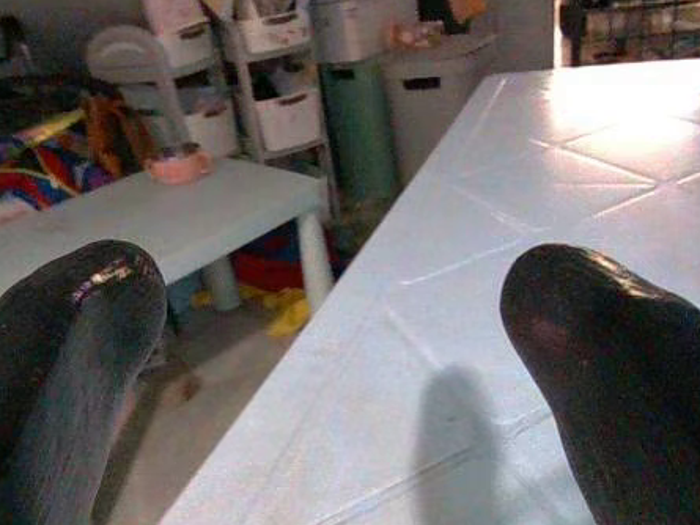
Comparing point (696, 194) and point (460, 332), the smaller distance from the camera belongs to point (460, 332).
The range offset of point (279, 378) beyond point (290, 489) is 5.4 cm.
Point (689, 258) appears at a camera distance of 32.0 cm.
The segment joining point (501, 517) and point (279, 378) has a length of 10.4 cm.
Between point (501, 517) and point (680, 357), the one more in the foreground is point (680, 357).
